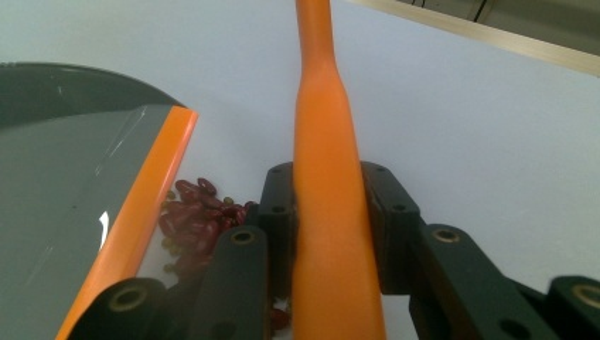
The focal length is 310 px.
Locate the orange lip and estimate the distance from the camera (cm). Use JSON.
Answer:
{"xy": [152, 191], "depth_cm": 16.4}

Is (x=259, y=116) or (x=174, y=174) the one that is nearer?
(x=174, y=174)

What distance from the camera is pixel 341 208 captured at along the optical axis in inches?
3.39

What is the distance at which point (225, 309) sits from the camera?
5.0 centimetres

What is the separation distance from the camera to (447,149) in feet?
0.656

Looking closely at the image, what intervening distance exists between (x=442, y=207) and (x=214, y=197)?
4.91 inches

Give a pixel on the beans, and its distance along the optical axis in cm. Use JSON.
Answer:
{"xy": [198, 216], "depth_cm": 15.2}

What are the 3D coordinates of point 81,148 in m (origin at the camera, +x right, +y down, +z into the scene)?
(-0.132, -0.013, 0.185)

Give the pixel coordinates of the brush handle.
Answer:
(326, 176)

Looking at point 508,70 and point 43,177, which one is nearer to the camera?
point 43,177

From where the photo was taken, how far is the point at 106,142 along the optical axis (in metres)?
0.189

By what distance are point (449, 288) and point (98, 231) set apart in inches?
6.17

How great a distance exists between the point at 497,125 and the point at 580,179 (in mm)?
58

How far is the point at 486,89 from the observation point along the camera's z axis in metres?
0.247

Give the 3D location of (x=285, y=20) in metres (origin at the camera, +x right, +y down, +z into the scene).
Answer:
(-0.014, -0.149, 0.308)

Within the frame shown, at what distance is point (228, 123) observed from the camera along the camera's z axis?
0.205 metres

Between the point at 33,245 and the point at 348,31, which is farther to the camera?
the point at 348,31

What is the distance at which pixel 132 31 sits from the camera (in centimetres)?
27.9

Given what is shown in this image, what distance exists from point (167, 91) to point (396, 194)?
0.650 ft

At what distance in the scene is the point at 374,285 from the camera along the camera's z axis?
7.3 centimetres
